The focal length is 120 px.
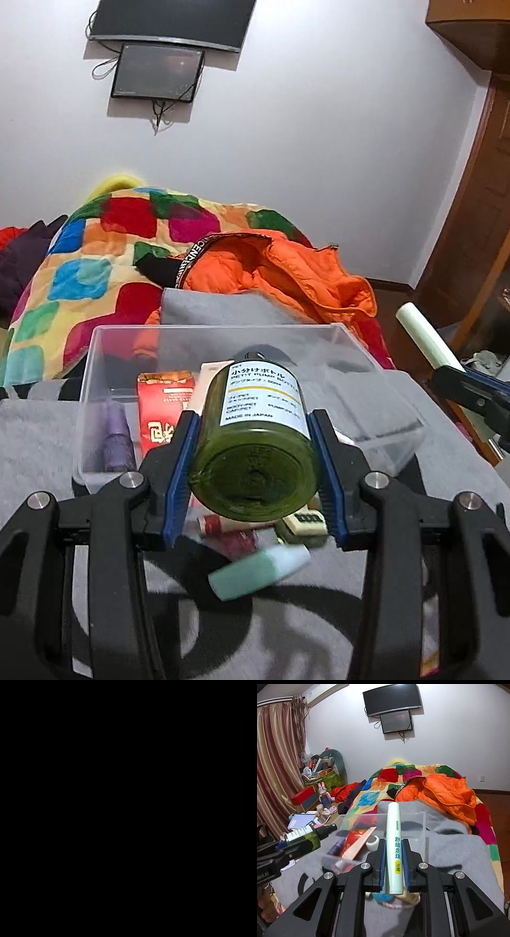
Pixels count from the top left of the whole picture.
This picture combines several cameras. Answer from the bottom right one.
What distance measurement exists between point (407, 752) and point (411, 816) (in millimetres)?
1502

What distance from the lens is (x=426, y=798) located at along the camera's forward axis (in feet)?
1.535

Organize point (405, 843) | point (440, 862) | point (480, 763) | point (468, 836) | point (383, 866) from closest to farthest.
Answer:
point (383, 866), point (405, 843), point (440, 862), point (468, 836), point (480, 763)

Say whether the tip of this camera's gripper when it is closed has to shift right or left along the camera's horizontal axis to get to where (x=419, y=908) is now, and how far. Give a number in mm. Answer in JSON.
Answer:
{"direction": "right", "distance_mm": 48}

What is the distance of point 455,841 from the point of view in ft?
0.830

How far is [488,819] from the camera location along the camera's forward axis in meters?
0.459

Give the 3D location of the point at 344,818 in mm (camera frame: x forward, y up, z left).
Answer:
(362, -24, 122)

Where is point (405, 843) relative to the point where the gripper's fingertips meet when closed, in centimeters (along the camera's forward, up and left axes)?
(-1.9, 0.9, -1.0)

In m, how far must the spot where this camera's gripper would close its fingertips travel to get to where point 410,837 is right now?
0.201

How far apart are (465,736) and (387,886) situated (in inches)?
72.25

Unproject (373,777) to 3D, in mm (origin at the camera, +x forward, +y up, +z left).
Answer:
(893, 254, 81)

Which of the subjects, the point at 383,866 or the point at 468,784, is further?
the point at 468,784

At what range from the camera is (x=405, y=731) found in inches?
52.75

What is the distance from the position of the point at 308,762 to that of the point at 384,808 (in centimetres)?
203.6

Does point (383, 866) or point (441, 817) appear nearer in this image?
point (383, 866)

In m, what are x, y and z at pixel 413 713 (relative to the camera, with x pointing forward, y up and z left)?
(1.154, 1.263, -0.356)

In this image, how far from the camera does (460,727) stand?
3.483ft

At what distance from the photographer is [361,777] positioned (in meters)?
1.918

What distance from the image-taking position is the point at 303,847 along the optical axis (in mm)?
131

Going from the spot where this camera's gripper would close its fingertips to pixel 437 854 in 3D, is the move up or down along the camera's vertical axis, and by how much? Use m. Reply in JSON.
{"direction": "down", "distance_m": 0.061}

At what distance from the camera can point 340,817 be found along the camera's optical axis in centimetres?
36.2

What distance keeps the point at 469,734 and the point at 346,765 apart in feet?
6.340

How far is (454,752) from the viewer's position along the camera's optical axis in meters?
1.303

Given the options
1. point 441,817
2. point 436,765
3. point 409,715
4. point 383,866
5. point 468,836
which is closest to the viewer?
point 383,866

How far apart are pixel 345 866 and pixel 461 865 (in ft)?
0.774

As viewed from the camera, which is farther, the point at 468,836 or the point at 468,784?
the point at 468,784

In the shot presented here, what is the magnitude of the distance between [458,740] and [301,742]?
98.93 inches
